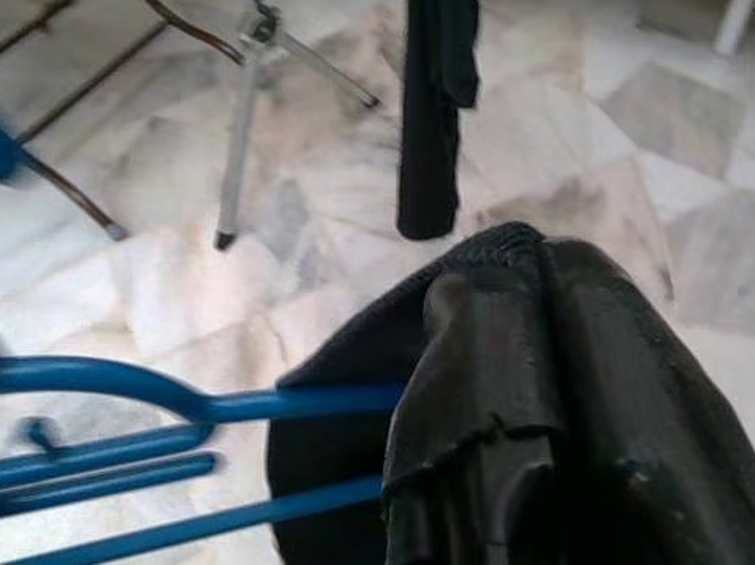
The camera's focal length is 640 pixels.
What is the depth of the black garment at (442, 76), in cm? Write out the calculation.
Real size ≈ 7.9 cm
Opposite edges: (402, 75), (478, 77)
Size in the image = √((478 − 402)² + (77 − 75)²) = 76 px
Depth = focal length × real size / size in the image = 640 × 7.9 / 76 = 66.5 cm
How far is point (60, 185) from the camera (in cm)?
106.1
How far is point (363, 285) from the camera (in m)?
1.043
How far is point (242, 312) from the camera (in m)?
1.021
